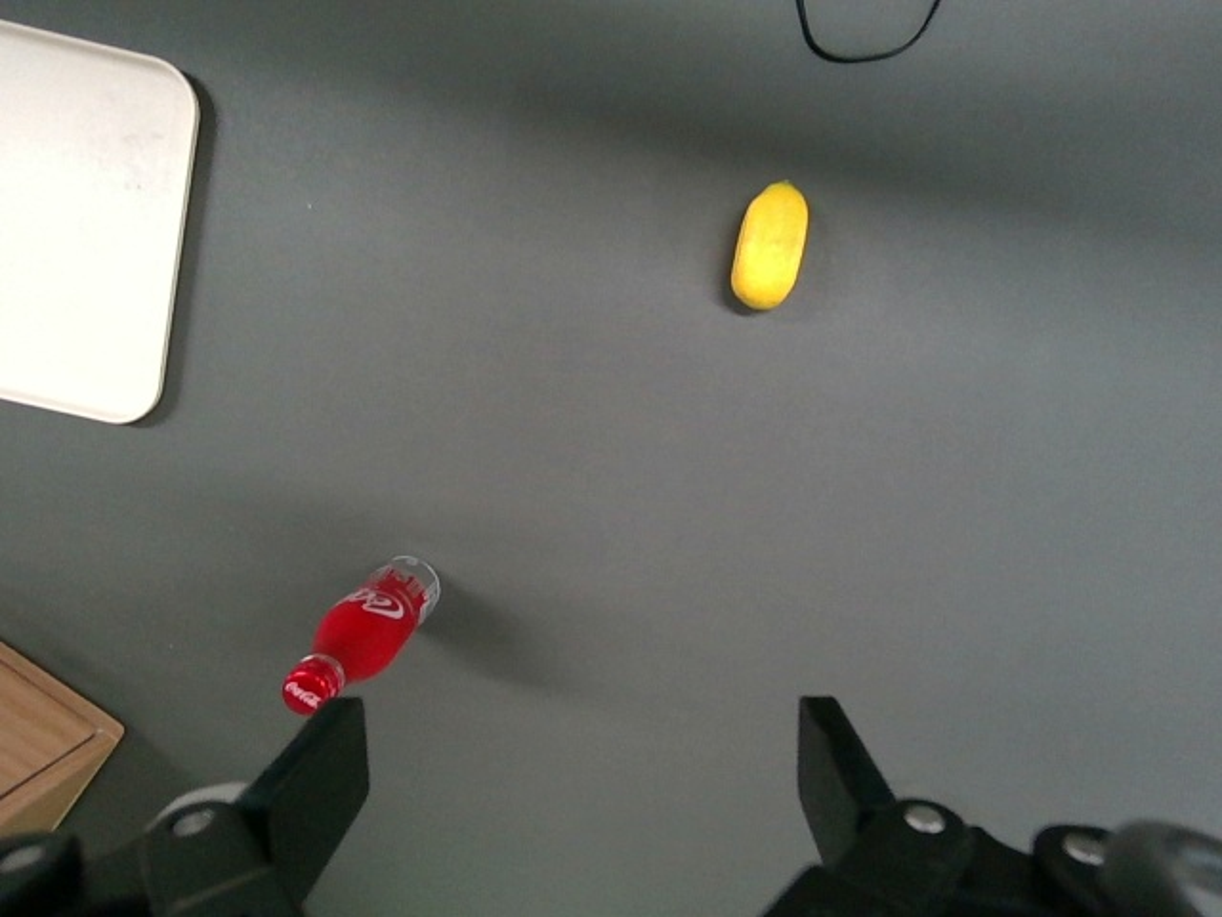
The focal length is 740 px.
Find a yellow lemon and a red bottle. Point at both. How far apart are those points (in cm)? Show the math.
Yellow lemon: pixel (770, 245), depth ≈ 51.0 cm
Red bottle: pixel (363, 631), depth ≈ 46.3 cm
Difference across the image ≈ 37.0 cm
Depth difference = 51.0 − 46.3 = 4.7 cm
Straight-line distance = √(difference across the image² + depth difference²) = √(37.0² + 4.7²) = 37.3 cm
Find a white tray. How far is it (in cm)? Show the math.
Pixel: (86, 220)
Edges: (100, 44), (100, 421)
Apparent span = 421 − 44 = 377 px
Physical span ≈ 27.5 cm
Distance = focal length × physical span / apparent span = 740 × 27.5 / 377 = 54.0 cm
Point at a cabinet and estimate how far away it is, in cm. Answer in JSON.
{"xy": [48, 736], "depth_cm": 54.9}
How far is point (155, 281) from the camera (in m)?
0.553
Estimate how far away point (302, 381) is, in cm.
56.5
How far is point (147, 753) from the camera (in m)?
0.608
